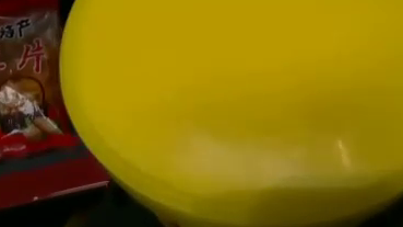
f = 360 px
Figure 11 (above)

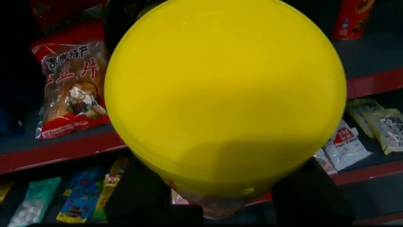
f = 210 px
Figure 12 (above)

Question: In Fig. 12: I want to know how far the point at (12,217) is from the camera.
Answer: 95.6 centimeters

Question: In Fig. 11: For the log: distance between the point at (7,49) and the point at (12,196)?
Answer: 19.7 centimeters

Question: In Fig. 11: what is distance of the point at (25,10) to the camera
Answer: 52.6 centimeters

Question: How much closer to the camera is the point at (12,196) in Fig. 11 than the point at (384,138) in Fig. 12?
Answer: 26.7 centimeters

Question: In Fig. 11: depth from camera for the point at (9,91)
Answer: 47.4 centimeters

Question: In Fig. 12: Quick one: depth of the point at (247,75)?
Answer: 6.6 centimeters

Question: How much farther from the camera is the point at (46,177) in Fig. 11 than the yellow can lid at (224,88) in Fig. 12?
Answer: 38.1 centimeters

